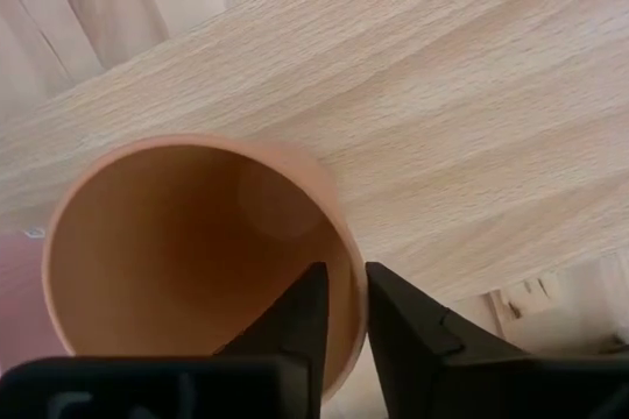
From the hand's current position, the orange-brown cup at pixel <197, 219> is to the left.
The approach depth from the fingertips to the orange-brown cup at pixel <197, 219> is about 2.4 inches.
